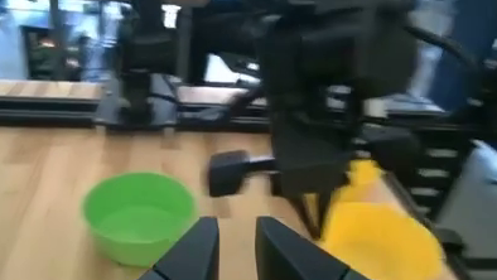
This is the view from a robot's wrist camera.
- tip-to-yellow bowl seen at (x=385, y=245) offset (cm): right: 20, down: 19 and forward: 31
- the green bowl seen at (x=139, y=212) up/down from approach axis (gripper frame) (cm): down: 16
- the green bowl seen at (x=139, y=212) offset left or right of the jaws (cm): left: 9
